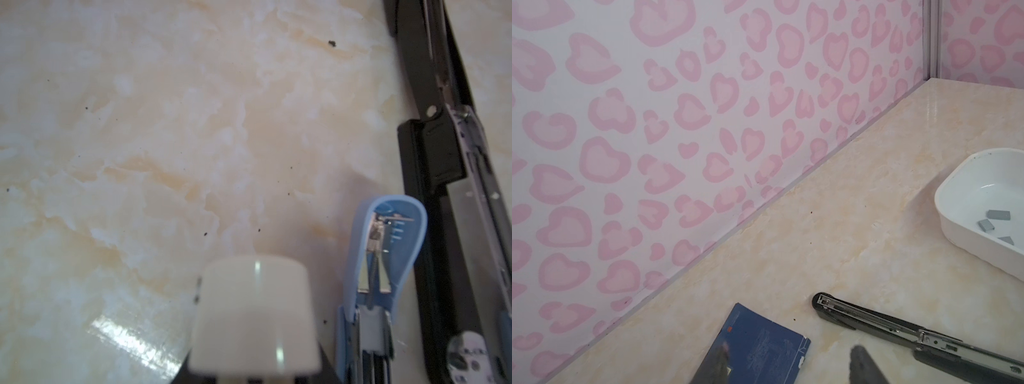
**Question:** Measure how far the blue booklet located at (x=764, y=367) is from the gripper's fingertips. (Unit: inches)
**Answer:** 12.8 inches

